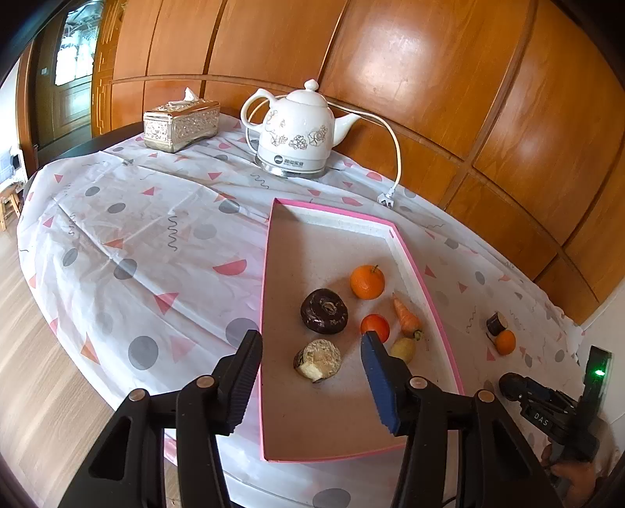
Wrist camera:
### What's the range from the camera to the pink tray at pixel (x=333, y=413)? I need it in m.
Estimated at 0.171 m.

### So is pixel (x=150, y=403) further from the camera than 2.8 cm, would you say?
yes

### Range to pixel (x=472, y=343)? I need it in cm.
Around 27.6 cm.

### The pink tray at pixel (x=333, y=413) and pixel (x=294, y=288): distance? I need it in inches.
Just about 5.2 in.

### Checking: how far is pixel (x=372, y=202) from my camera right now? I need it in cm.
I'd say 39.3 cm.

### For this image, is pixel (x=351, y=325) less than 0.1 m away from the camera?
no

